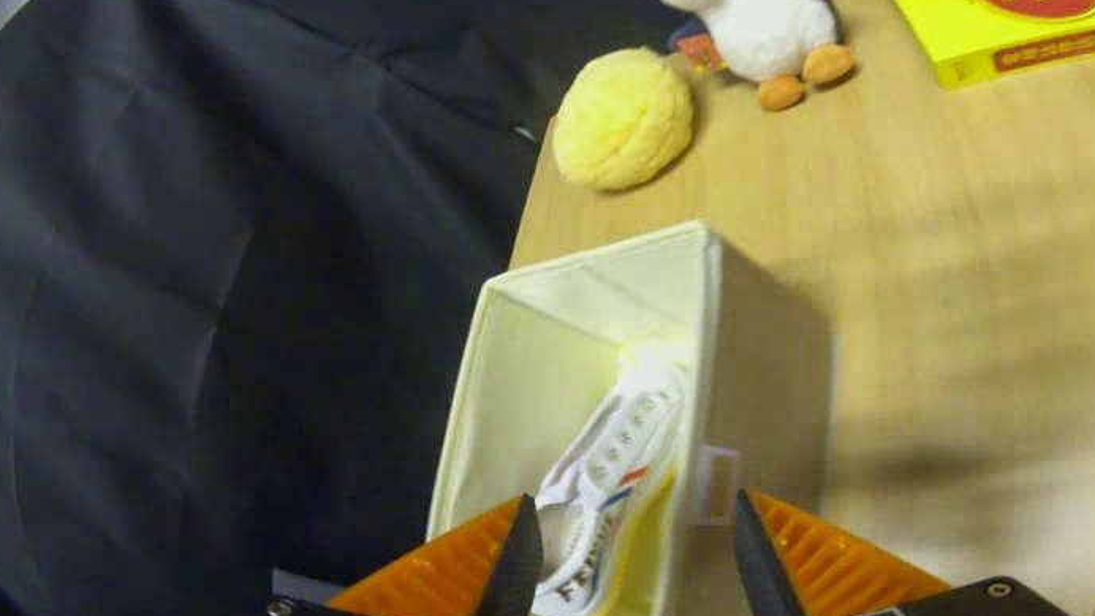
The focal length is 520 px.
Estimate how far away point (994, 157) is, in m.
0.293
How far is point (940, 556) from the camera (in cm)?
22.1
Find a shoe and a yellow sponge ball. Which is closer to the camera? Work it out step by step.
Shoe: at (619, 455), depth ≈ 33.0 cm
Yellow sponge ball: at (627, 110), depth ≈ 45.9 cm
Depths: 33.0 < 45.9
Closer to the camera: shoe
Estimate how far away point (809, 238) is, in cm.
38.1
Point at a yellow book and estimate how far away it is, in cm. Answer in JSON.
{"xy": [999, 30], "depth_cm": 27.5}
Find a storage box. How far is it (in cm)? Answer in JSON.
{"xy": [662, 296], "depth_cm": 30.5}
